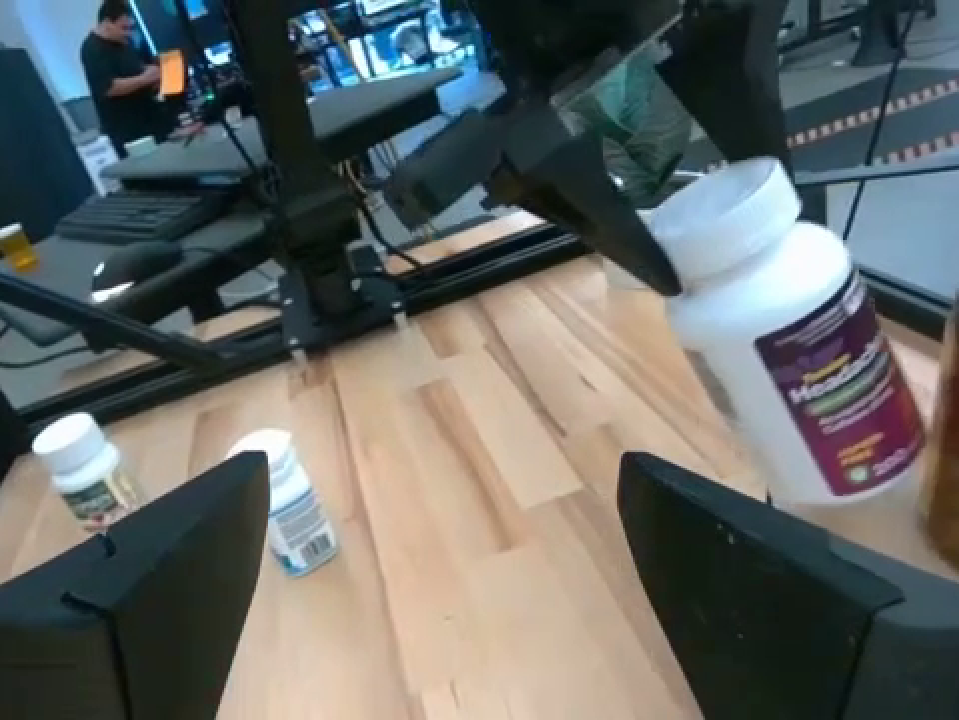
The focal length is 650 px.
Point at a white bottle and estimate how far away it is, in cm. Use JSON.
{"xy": [776, 323], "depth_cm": 21.8}
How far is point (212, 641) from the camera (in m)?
0.08
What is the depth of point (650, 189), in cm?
55.1
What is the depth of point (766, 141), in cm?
23.6
